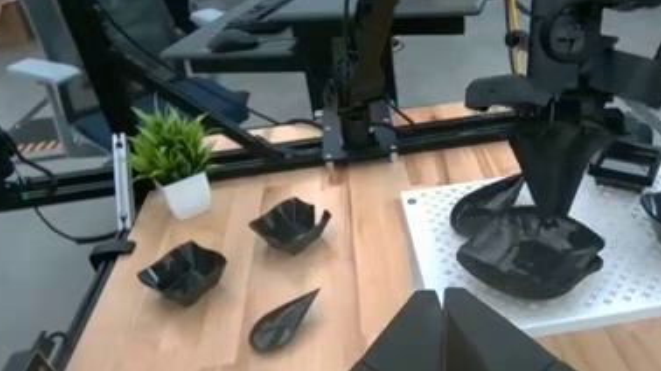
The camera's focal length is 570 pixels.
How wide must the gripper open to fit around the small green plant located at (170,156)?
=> About 10.6 cm.
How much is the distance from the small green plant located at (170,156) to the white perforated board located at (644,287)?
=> About 62.4 cm.
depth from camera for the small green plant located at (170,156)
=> About 78.8 cm.
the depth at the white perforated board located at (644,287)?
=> About 44.6 cm.
